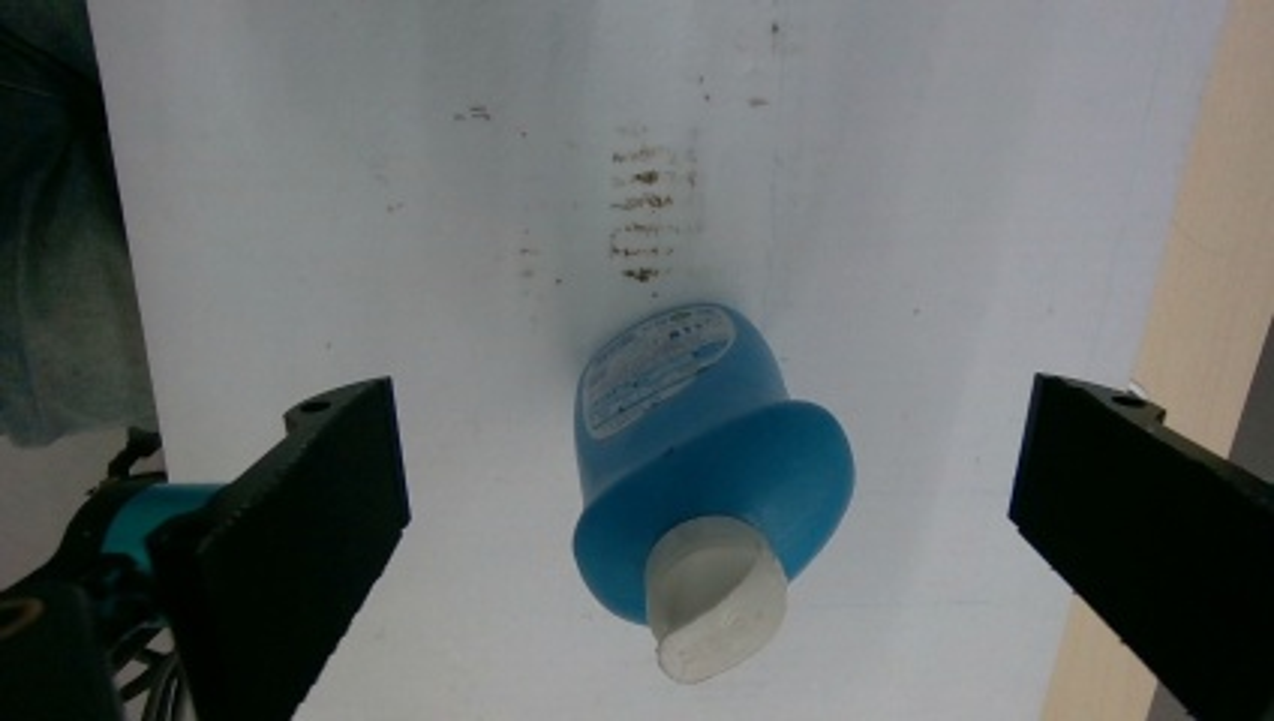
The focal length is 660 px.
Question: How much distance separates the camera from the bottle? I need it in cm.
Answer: In this image, the depth of the bottle is roughly 17 cm.

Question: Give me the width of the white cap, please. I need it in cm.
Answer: The white cap is approximately 3 cm in width.

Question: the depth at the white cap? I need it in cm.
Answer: The distance from the camera to the white cap is 15 cm.

